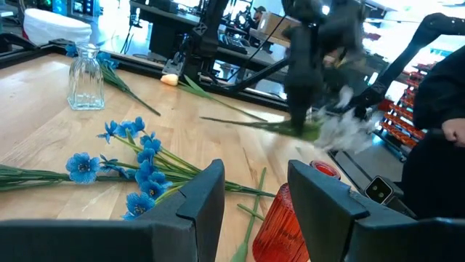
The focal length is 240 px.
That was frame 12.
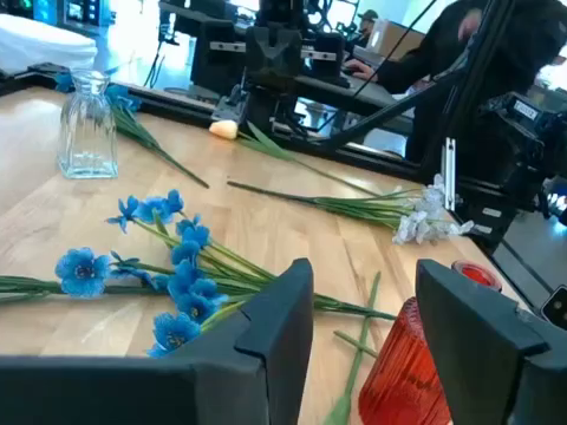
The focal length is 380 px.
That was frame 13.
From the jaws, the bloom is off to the left as seen in the photo.
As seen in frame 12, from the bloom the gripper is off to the right.
